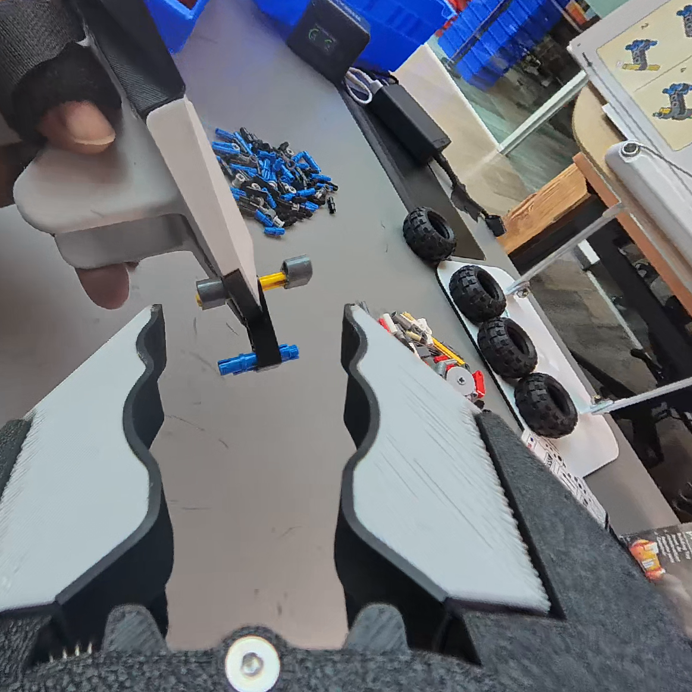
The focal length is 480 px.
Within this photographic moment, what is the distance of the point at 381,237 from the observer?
450 millimetres

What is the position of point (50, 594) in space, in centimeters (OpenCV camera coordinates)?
(-3.8, 3.2, 5.5)

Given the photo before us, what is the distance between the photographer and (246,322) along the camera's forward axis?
0.152m

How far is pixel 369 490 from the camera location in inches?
3.09

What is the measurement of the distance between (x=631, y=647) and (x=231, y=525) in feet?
0.571

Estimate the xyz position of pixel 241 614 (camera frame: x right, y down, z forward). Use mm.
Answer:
(-45, 111, 191)

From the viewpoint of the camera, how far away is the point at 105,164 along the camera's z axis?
13.6cm

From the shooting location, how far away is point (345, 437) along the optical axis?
0.287 metres

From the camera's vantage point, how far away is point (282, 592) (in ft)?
0.686

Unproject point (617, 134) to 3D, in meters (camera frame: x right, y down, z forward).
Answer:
(0.199, -0.160, 0.415)

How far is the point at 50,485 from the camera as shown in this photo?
0.069 metres

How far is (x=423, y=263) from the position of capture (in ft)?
1.578

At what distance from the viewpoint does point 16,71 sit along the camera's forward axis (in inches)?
4.49
